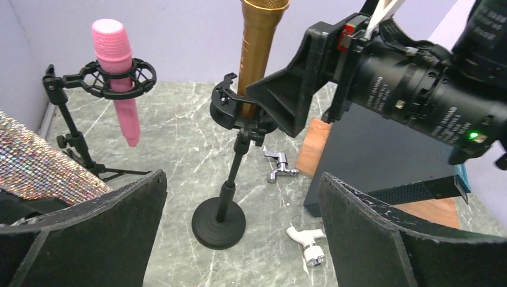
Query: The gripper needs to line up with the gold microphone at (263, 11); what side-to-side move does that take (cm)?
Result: right: 1.4
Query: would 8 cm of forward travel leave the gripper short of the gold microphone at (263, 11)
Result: Yes
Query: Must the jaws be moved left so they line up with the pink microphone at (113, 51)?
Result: Yes
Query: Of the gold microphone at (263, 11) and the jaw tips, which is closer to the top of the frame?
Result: The gold microphone at (263, 11)
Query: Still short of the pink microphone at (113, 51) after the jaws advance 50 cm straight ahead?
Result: No
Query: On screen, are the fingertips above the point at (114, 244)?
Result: Yes
